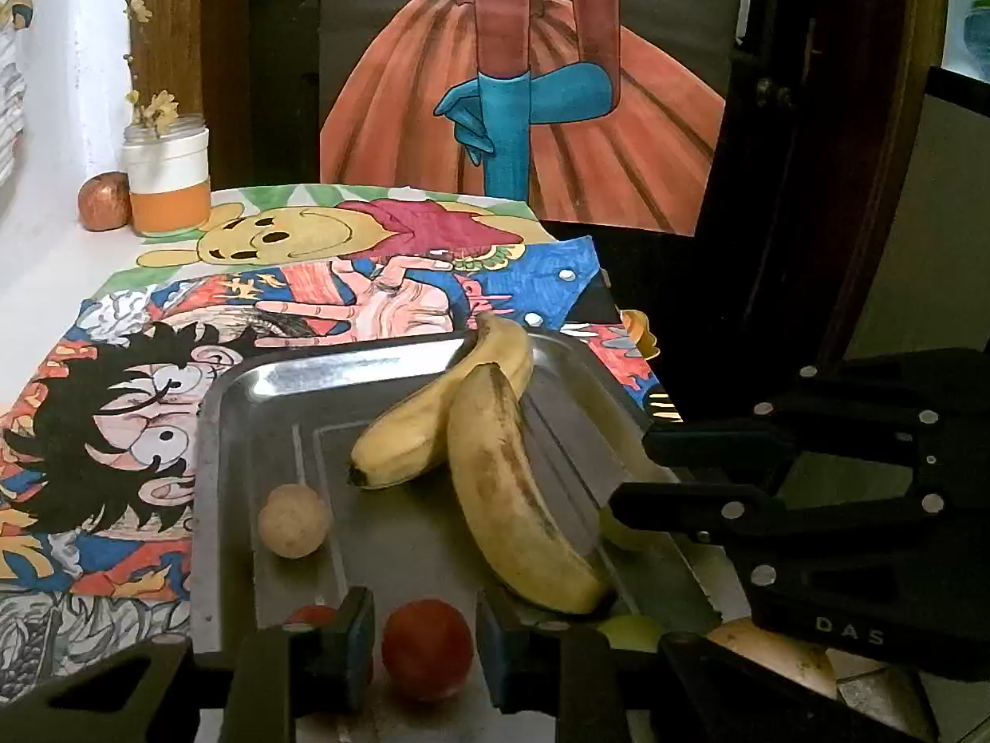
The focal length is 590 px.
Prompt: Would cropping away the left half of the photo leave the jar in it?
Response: no

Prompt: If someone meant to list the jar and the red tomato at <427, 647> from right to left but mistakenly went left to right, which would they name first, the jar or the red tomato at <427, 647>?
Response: the jar

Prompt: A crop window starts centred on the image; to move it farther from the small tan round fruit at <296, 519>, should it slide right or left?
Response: right

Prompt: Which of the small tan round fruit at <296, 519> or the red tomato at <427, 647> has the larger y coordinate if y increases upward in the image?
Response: the small tan round fruit

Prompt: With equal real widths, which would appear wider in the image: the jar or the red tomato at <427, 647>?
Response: the red tomato

